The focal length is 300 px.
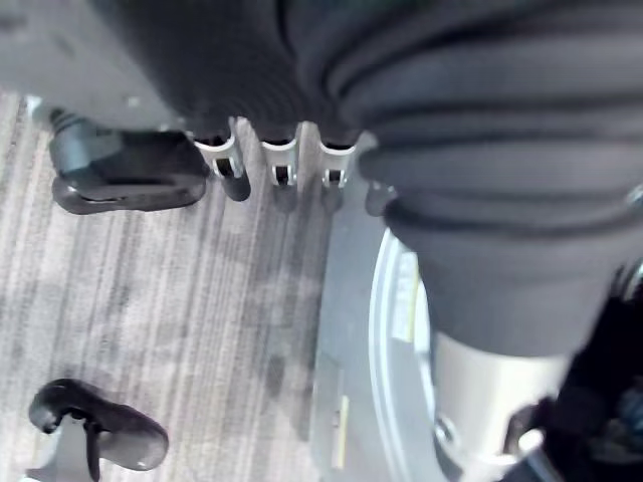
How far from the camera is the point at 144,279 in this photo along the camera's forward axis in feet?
1.46

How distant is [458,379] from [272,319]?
0.40 metres

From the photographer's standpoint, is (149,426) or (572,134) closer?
(572,134)

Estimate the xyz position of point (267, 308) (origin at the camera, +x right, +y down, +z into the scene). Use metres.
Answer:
(-0.103, 0.094, 0.504)

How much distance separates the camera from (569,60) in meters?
0.06

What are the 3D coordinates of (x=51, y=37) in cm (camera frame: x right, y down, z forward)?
(-8.3, -6.4, 8.9)

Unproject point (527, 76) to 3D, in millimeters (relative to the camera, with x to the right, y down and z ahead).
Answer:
(43, -38, 65)

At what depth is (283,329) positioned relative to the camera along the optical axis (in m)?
0.51

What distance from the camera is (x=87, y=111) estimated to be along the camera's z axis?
12.9cm

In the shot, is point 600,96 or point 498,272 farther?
point 498,272

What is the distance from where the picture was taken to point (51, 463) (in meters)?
0.36

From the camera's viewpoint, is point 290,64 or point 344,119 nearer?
point 290,64

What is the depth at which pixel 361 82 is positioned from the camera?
0.07 metres

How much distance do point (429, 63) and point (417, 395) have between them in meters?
0.27

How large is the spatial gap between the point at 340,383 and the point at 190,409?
0.788 ft

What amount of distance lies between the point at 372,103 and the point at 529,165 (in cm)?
3.8

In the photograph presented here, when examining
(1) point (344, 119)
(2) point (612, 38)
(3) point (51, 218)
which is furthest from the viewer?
(3) point (51, 218)

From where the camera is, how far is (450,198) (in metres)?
0.08

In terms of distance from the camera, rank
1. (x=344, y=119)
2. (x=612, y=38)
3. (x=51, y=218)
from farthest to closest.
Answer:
(x=51, y=218)
(x=344, y=119)
(x=612, y=38)

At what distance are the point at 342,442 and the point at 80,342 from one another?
0.38m

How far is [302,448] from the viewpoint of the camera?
0.52 m

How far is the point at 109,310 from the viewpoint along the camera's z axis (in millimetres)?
432

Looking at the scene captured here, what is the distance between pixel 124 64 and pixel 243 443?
0.55 meters
